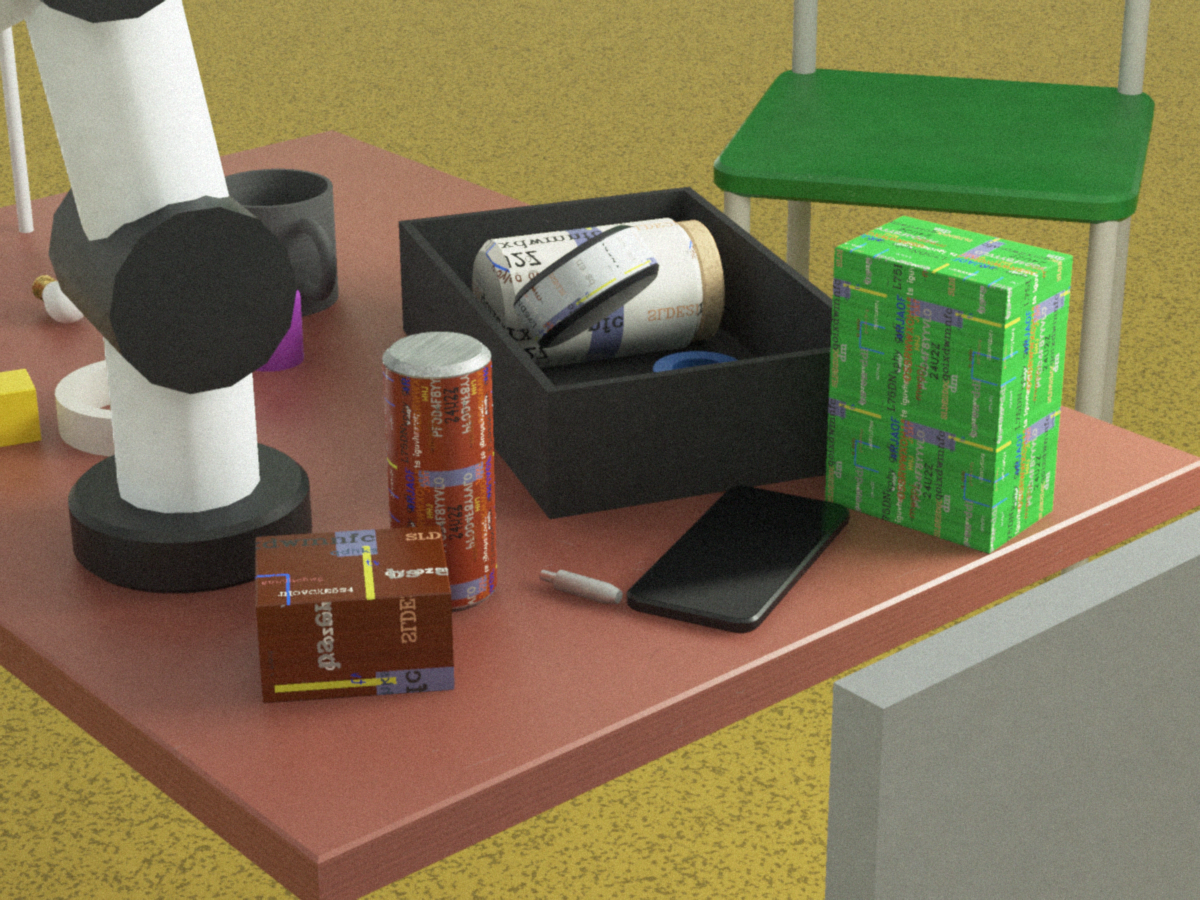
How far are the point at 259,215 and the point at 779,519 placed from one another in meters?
0.455

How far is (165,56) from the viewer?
3.712 ft

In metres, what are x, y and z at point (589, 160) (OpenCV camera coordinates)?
(-0.018, -0.491, 4.038)

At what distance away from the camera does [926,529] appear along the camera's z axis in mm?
1274

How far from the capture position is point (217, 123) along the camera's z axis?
4251 millimetres

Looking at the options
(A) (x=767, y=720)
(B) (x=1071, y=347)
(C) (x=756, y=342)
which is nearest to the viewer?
(C) (x=756, y=342)

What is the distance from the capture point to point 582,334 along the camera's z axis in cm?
144.9

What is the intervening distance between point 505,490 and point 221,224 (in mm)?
254

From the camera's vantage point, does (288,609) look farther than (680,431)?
No

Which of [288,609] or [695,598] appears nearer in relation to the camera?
[288,609]

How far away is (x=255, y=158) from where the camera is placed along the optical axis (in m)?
1.895

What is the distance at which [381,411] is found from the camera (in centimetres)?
143.1

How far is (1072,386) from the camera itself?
312.7cm

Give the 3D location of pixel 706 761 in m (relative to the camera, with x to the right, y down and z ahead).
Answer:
(0.102, 0.299, 2.288)

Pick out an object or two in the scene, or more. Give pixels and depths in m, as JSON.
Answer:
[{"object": "bulb", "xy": [55, 300], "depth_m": 1.550}]

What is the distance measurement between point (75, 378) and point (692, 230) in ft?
1.270

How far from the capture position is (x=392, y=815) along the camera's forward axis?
1.030 metres

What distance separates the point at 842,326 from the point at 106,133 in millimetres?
396
